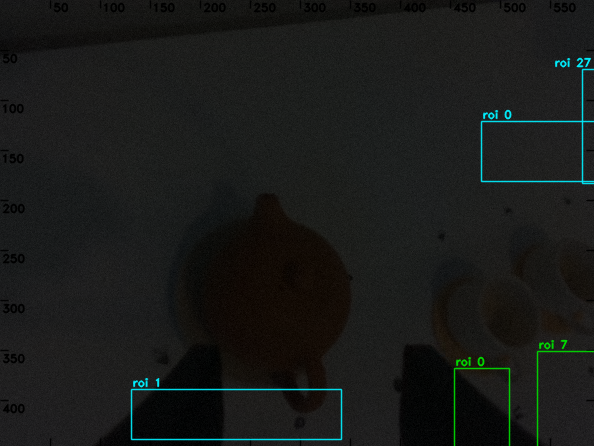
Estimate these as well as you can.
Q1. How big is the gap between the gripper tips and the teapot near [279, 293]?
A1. About 0.133 m straight-line.

